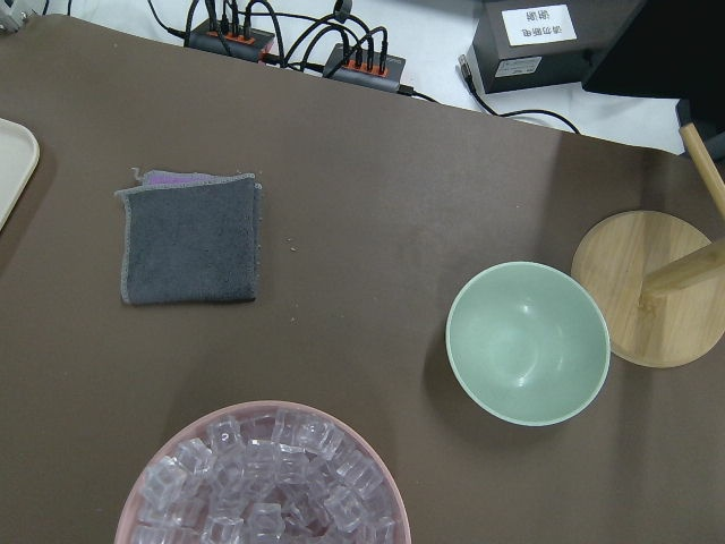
The real-world width of the pale green bowl seen at <527, 337> is close to 13.2 cm.
In camera coordinates, the pale green bowl seen at <527, 337> has a depth of 47.6 cm.
